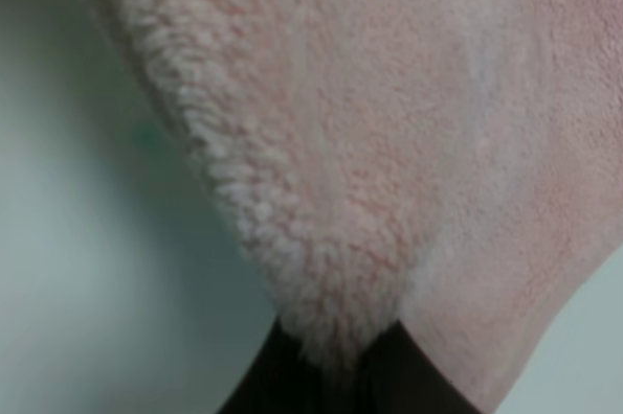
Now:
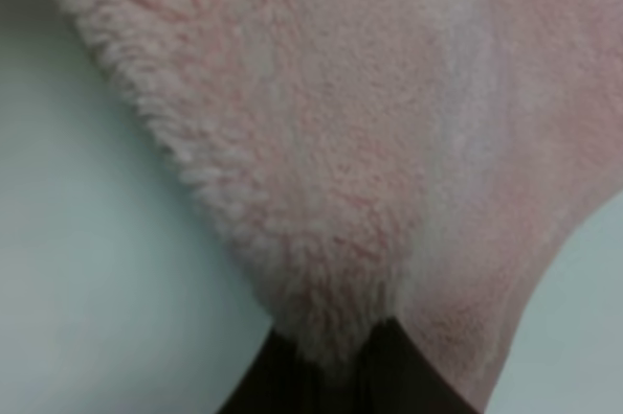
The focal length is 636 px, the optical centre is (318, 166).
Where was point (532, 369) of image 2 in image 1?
out of view
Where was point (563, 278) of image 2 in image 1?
out of view
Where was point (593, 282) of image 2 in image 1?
out of view
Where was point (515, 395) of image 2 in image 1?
out of view
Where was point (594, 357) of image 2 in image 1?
out of view
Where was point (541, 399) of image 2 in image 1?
out of view
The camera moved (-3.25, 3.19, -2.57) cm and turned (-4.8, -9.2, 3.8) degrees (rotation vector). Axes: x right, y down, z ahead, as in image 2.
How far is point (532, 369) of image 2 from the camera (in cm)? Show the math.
In image 1: out of view, so can't triangulate
Depth by eye ≈ 30.7 cm
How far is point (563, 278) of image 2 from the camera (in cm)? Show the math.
In image 1: out of view, so can't triangulate
Depth by eye ≈ 29.0 cm
